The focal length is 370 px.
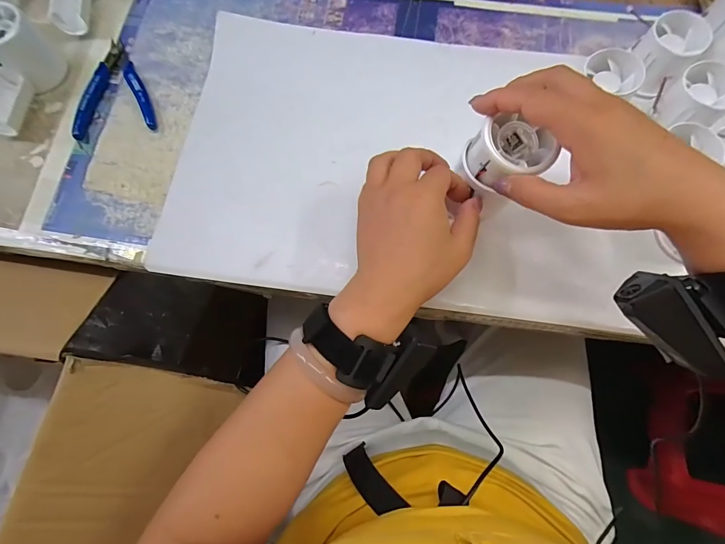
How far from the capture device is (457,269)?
0.266 metres

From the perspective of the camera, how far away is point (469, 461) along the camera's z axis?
33.3 cm

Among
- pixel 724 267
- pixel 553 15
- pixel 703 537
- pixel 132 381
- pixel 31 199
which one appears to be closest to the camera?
pixel 724 267

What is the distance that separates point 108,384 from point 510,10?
0.553 meters

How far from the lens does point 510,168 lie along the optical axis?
0.261 meters

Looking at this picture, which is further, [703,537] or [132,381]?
[703,537]

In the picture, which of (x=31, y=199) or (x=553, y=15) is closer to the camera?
(x=31, y=199)

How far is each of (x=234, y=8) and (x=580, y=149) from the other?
407 millimetres

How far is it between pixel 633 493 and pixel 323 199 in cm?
108.6

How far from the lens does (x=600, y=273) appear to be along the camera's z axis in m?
0.327

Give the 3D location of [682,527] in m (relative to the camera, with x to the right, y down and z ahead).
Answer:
(0.716, 0.573, 0.824)

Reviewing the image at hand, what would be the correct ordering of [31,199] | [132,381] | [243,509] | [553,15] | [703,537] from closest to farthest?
[243,509] → [132,381] → [31,199] → [553,15] → [703,537]

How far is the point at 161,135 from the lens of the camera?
37.3 cm

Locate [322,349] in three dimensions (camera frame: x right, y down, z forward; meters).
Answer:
(-0.027, 0.053, 0.249)

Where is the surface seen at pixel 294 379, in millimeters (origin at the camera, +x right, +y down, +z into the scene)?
(-47, 73, 251)

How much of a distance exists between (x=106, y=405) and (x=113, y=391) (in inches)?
0.47

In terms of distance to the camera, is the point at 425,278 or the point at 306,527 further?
the point at 306,527

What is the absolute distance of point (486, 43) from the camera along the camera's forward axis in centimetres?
40.0

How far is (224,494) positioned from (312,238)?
0.682 ft

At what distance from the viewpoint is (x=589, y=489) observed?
1.289ft

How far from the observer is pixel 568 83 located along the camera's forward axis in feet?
0.785

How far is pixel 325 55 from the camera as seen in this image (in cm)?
39.4

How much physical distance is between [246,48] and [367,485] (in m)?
0.454
